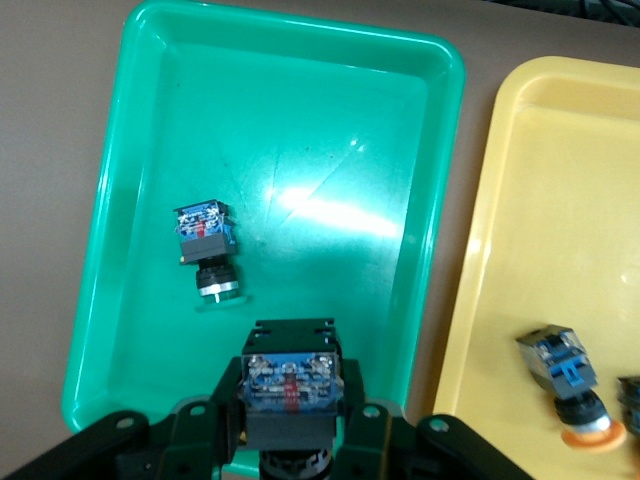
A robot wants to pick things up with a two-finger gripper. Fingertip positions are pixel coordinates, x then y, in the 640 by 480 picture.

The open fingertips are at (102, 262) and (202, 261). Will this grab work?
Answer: No

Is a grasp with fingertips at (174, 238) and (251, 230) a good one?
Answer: Yes

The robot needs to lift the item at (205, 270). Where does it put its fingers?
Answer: [[177, 256], [252, 247]]

